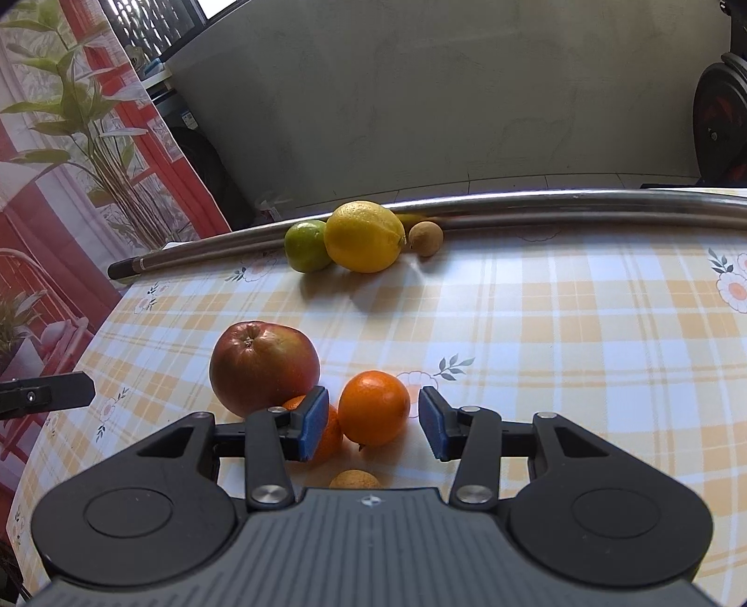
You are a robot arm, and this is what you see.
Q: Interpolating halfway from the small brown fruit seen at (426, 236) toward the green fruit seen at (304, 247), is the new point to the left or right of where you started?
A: left
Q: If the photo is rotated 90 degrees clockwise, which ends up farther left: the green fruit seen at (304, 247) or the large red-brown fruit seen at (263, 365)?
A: the large red-brown fruit
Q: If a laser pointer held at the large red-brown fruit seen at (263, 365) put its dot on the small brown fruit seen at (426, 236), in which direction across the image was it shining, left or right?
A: right
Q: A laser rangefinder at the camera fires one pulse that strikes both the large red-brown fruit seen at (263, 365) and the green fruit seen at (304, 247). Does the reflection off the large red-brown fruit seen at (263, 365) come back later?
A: no
